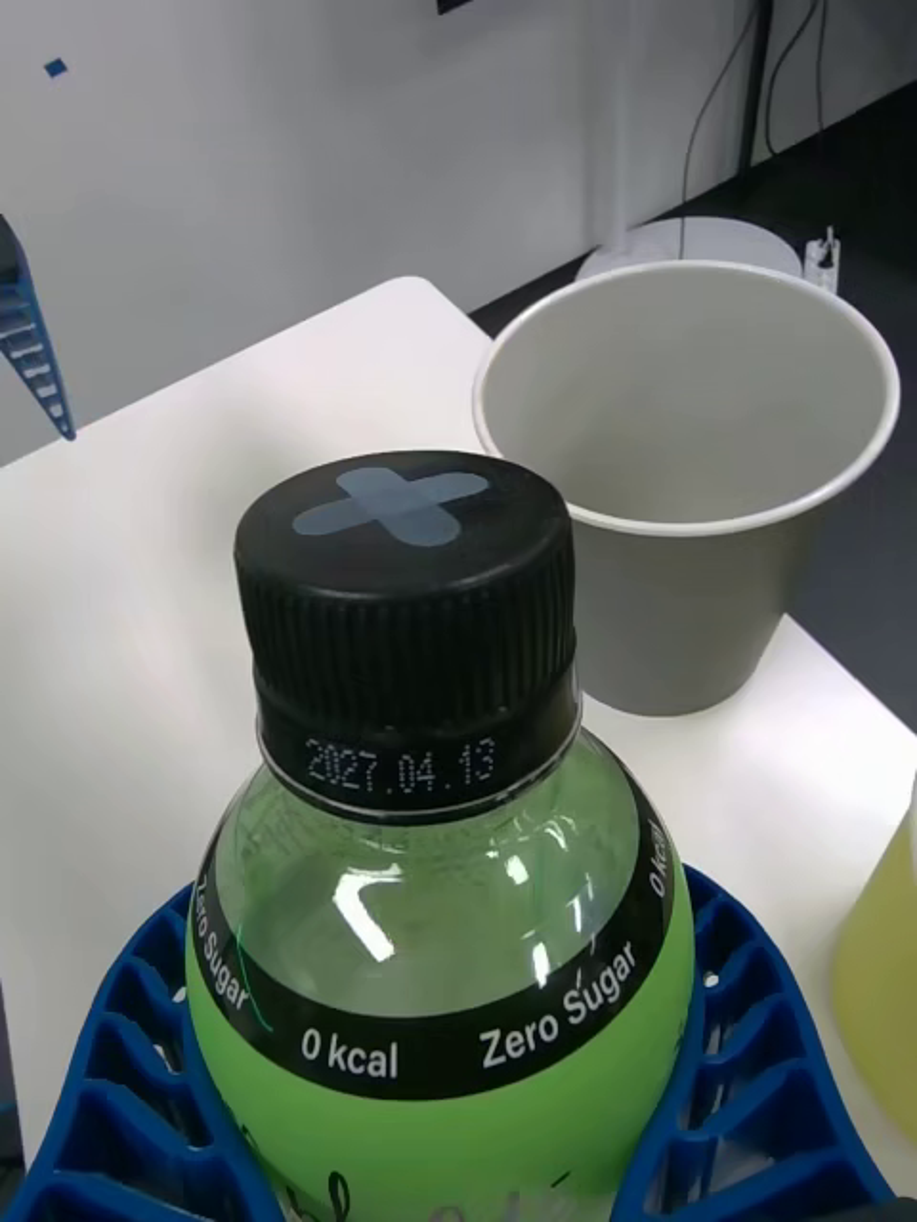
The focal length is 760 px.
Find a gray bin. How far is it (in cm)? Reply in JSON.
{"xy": [705, 552], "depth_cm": 34.0}
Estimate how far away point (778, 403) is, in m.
0.460
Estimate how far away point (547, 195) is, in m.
1.960
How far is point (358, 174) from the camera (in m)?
1.659
